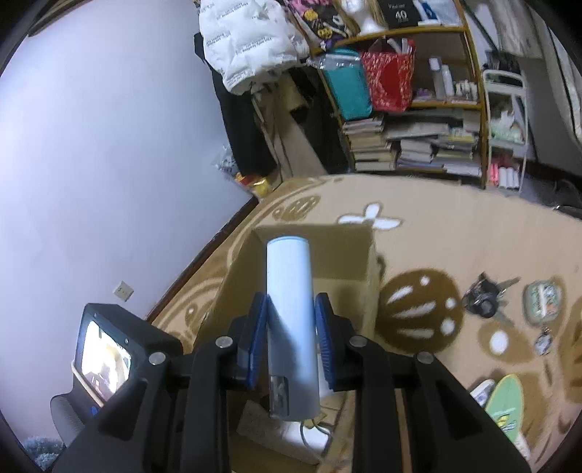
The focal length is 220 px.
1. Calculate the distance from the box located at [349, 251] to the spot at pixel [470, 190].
293mm.
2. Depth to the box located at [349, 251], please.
241mm.
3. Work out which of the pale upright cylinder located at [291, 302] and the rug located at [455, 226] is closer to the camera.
The pale upright cylinder.
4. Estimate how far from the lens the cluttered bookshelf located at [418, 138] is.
802mm.
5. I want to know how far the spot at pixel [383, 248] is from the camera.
306mm.
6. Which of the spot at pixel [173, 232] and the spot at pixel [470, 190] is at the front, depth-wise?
The spot at pixel [470, 190].
